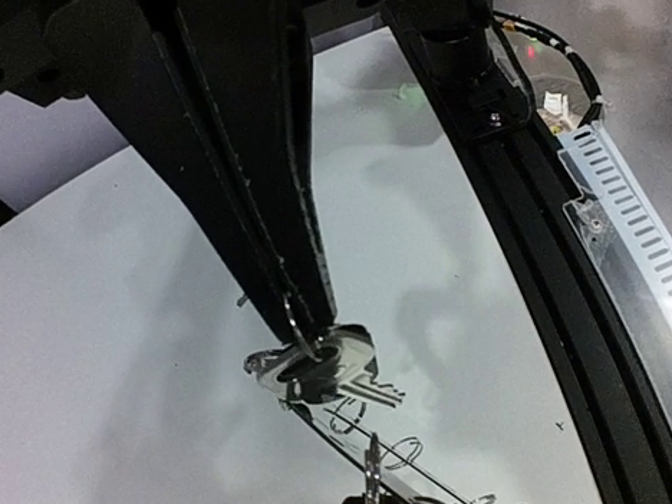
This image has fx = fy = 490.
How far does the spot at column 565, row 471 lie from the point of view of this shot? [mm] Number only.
266
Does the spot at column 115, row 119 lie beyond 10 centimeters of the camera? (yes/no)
No
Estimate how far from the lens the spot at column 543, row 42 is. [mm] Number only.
441
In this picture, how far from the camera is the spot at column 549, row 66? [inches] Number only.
17.4
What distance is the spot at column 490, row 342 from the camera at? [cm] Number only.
33.1
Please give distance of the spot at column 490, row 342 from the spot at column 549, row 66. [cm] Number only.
29.5
